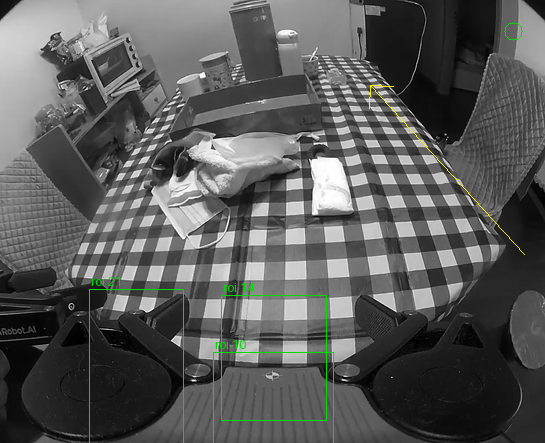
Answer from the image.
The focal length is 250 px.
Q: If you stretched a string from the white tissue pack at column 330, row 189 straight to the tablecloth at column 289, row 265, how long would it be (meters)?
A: around 0.135 metres
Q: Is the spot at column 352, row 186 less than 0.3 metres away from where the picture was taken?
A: no
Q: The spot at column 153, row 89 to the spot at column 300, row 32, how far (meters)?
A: around 0.939 metres
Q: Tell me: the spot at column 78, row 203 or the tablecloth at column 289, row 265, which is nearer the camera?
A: the tablecloth at column 289, row 265
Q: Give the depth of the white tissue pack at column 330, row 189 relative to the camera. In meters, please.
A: around 0.380 metres
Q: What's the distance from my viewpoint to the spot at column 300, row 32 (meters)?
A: around 1.087 metres
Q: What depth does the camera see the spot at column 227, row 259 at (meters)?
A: around 0.359 metres
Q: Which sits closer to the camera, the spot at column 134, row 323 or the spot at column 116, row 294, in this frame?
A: the spot at column 134, row 323
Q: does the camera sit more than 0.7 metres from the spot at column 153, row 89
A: yes
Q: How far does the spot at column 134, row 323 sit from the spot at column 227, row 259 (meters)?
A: around 0.285 metres
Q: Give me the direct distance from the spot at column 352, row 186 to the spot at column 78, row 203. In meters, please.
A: around 1.190 metres
